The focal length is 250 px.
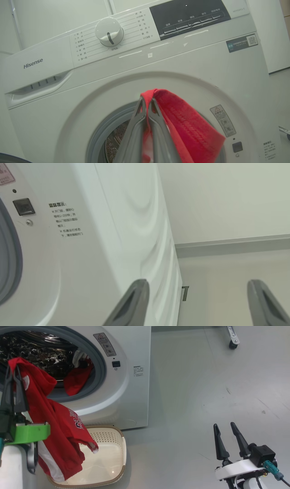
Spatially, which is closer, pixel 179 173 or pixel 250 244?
pixel 179 173

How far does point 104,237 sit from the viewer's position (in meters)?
0.35

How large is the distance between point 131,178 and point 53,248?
0.21 m

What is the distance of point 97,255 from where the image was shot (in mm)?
359

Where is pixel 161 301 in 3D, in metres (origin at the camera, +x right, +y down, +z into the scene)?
(0.036, 0.133, 0.588)

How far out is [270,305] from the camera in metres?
0.09

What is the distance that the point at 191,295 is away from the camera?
2.861 ft

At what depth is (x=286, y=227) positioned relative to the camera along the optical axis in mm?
895

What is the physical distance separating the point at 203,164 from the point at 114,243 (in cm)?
60.6

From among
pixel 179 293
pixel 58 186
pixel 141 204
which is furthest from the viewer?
pixel 179 293

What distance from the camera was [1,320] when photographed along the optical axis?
0.48 metres

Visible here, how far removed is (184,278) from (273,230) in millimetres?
390

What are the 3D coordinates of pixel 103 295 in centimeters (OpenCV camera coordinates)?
(-6.2, 7.7, 38.9)

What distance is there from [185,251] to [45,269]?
816 millimetres

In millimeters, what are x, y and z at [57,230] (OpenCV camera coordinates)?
(-111, -17, 353)

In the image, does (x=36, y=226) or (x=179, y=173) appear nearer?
(x=36, y=226)

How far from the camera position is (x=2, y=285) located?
43.8 cm

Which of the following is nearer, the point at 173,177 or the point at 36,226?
the point at 36,226

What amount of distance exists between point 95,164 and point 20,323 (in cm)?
31.4

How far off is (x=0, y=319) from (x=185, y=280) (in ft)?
2.13

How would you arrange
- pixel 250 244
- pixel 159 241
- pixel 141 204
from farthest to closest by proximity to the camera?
pixel 250 244, pixel 159 241, pixel 141 204

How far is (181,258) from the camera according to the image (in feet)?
3.78

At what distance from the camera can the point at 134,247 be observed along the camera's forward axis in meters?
0.47
